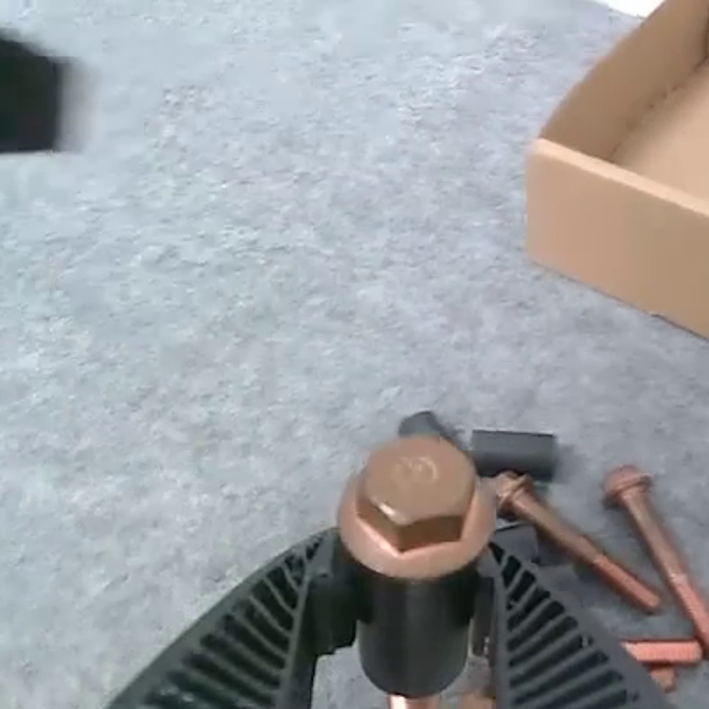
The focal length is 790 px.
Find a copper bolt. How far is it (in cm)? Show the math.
Position in the image: (516, 497)
Edges: (495, 479), (660, 599)
Span in the image = √((660 - 495)² + (599 - 479)²) = 204 px
True span ≈ 7.4 cm
Distance from the camera = focal length · true span / span in the image = 790 · 7.4 / 204 = 28.7 cm
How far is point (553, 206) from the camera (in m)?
0.343
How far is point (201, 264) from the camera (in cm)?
39.9
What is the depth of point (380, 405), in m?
0.344
